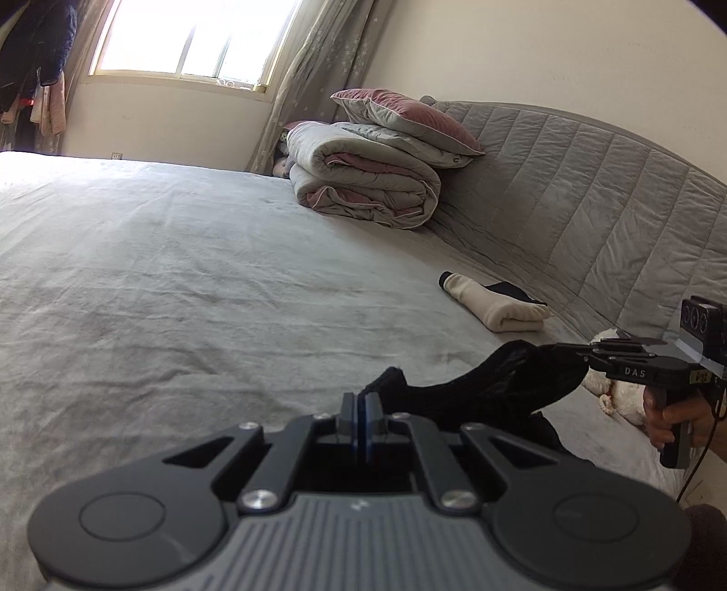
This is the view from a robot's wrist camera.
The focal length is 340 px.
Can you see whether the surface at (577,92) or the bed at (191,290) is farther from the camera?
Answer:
The surface at (577,92)
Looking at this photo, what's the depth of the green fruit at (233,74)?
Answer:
No green fruit visible
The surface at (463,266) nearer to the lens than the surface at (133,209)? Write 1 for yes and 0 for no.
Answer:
0
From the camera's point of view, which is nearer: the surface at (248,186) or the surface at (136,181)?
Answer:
The surface at (136,181)
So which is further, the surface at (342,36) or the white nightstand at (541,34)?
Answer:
No white nightstand visible
